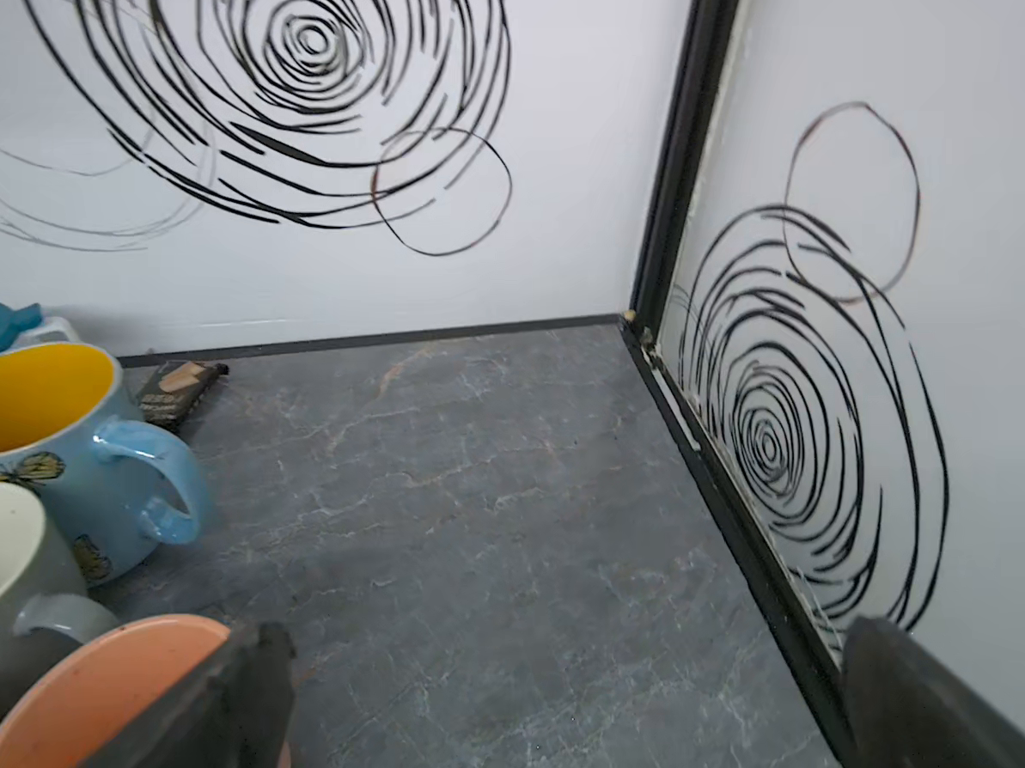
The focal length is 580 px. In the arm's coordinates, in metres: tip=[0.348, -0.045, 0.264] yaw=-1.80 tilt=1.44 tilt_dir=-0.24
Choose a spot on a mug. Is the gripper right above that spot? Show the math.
Mug: pixel (34, 421)
Where the gripper would land: below the image
Error right in the image ≈ -0.289 m
Error up in the image ≈ 0.197 m
Image right, in the arm's axes = (cos(yaw), sin(yaw)) = (cos(-1.80), sin(-1.80)) = (-0.227, -0.974)
Image up, in the arm's axes = (-sin(yaw), cos(yaw)) = (0.974, -0.227)
Move = error right × image right + error up × image up = -0.289 × (-0.227, -0.974) + 0.197 × (0.974, -0.227) = (0.257, 0.237) m
New position = tip + move = (0.348, -0.045) + (0.257, 0.237) = (0.605, 0.192) m
Length of the move = √(0.257² + 0.237²) = 0.350 m
Lined up (within 0.02 m)? 0.350 ≥ 0.02, so no
